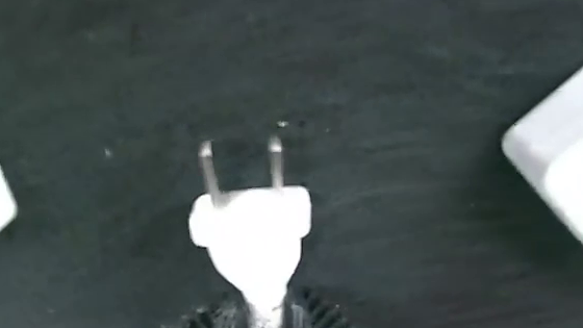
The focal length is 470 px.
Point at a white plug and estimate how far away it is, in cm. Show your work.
Position in the image: (252, 229)
Edges: (192, 238), (301, 238)
Span in pixels = 301 - 192 = 109 px
True span ≈ 2.3 cm
Depth = focal length × true span / span in pixels = 470 × 2.3 / 109 = 9.9 cm
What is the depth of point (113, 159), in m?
0.098
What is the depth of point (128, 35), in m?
0.085
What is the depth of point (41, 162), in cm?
9.9
